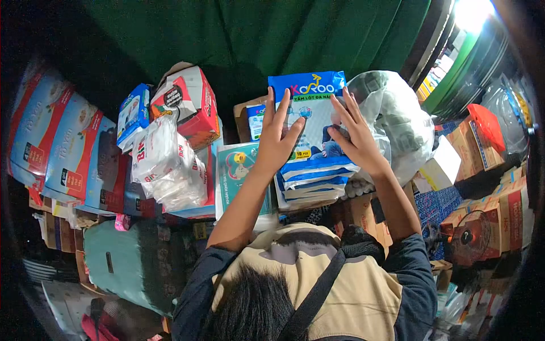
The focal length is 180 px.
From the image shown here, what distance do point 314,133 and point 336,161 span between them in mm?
71

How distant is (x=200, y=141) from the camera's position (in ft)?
2.110

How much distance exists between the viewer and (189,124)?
547mm

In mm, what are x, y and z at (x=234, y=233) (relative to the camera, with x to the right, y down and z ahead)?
(-82, 130, 330)

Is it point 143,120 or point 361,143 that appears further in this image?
point 143,120

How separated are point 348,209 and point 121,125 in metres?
1.204

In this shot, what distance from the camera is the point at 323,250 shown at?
0.973 feet

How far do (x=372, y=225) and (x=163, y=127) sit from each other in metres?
1.080

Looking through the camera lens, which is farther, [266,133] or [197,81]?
[197,81]

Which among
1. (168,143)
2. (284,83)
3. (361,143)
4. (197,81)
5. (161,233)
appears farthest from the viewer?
(161,233)

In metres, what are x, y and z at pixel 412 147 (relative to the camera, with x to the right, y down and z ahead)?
(0.521, -0.082, 0.504)

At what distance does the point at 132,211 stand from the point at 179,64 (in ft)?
2.639

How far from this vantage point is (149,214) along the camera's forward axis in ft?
2.615

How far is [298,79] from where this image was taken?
323 millimetres

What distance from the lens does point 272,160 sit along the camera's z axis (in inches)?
12.36

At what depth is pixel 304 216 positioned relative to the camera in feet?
4.397

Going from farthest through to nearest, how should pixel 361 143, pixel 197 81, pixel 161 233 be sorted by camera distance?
pixel 161 233, pixel 197 81, pixel 361 143

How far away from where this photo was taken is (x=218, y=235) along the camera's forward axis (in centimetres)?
34.1

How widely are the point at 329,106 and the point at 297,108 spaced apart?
0.213 feet

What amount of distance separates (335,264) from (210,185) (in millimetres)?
546

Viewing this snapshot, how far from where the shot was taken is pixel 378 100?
53.1 cm

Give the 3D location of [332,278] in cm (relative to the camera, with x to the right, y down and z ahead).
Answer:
(8.3, 15.6, 20.5)
